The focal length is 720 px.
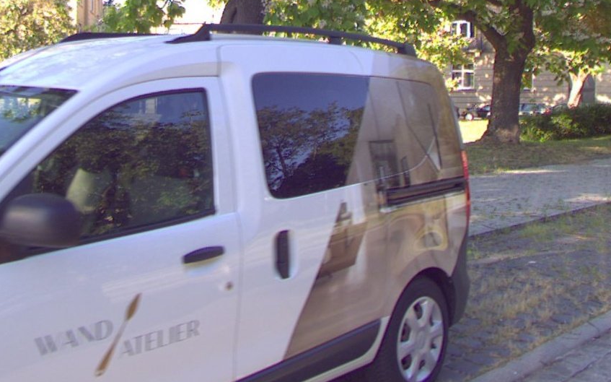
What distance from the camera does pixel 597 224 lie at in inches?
351

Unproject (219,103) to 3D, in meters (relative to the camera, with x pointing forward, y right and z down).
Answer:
(2.85, -0.35, -0.34)

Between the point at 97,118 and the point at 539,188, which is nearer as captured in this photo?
the point at 97,118

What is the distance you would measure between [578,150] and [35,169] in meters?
15.9

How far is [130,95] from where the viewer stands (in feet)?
8.34

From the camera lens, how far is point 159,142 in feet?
9.93

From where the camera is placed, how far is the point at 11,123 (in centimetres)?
226

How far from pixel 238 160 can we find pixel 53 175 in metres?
1.01

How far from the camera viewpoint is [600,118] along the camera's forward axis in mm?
25999

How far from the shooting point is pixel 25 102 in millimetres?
2327

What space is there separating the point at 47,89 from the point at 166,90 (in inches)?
17.7

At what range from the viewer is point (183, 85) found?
107 inches

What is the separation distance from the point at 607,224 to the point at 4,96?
8.01 meters

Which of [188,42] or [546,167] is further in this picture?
[546,167]

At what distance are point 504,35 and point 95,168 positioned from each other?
17.0 metres

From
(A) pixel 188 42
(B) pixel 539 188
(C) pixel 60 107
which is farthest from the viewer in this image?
(B) pixel 539 188

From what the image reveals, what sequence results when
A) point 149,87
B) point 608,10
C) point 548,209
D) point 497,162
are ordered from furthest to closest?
point 608,10 → point 497,162 → point 548,209 → point 149,87

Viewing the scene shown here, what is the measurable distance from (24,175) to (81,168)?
1.02 feet

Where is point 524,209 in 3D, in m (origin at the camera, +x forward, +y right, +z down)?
(9.54, 2.66, 0.18)

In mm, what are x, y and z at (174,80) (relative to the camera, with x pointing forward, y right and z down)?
(2721, -513, -409)

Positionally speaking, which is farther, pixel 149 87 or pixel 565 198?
pixel 565 198

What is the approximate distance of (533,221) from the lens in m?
8.93

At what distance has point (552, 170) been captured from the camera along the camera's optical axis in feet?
46.7
